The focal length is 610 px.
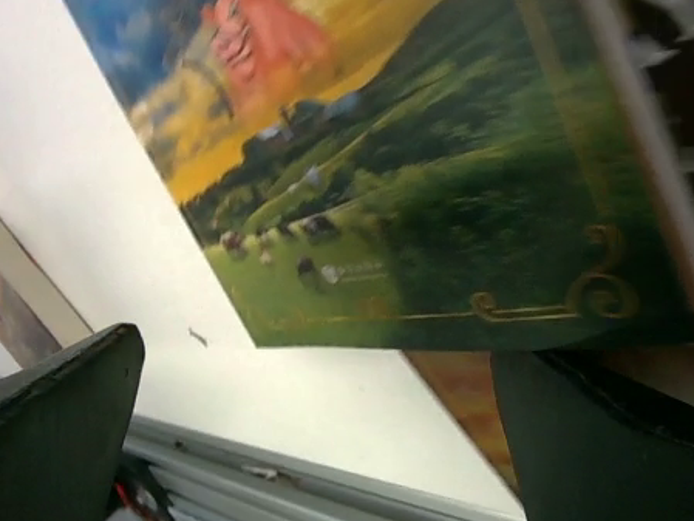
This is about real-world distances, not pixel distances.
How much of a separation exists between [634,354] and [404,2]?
0.09 metres

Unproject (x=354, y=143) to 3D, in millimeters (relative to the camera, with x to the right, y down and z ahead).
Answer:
(2, -24, 126)

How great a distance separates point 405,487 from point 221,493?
0.631 ft

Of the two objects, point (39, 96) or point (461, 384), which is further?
point (39, 96)

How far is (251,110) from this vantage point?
144 millimetres

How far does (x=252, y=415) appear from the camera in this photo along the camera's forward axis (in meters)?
0.29

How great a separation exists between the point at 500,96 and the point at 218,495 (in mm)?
361

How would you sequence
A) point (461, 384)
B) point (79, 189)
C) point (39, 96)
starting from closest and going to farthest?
point (461, 384) → point (39, 96) → point (79, 189)

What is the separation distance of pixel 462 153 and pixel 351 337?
0.237 feet

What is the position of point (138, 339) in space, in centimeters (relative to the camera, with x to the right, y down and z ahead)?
(-5.1, 1.9, 14.8)

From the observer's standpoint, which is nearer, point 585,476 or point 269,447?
point 585,476

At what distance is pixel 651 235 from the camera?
9.8cm

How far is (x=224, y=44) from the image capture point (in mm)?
138

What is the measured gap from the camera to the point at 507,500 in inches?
7.94

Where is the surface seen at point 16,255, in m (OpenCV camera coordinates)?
(-0.204, -0.003, 0.370)

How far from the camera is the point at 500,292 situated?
0.402ft

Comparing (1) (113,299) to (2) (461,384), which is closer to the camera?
(2) (461,384)

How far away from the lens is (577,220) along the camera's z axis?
0.340 feet

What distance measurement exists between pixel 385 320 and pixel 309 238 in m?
0.03

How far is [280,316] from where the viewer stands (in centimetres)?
18.8

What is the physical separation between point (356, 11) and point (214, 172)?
0.241 feet

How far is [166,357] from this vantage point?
32.5 centimetres

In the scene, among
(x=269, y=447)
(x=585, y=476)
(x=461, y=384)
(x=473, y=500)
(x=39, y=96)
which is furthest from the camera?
(x=269, y=447)
